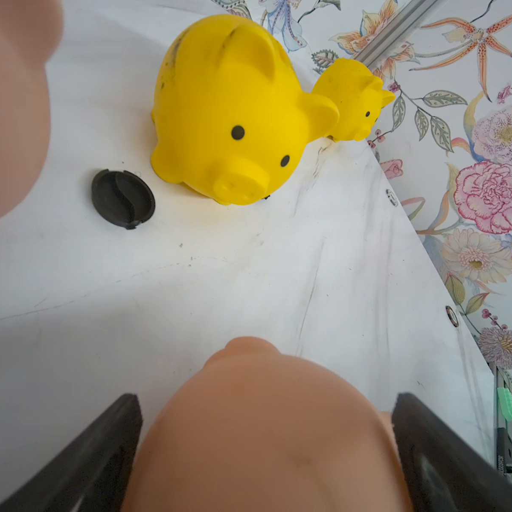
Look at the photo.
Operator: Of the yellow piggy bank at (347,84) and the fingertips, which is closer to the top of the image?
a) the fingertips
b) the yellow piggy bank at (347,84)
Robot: b
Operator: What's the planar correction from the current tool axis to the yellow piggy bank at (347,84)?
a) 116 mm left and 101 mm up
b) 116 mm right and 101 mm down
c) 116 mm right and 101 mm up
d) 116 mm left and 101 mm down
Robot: c
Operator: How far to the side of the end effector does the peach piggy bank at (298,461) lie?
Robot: 8 mm right
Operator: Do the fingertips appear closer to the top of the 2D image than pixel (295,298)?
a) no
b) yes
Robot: a
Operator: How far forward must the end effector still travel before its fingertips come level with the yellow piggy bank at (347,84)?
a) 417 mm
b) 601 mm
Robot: a
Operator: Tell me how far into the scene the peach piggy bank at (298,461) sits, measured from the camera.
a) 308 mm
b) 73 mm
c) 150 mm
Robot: b
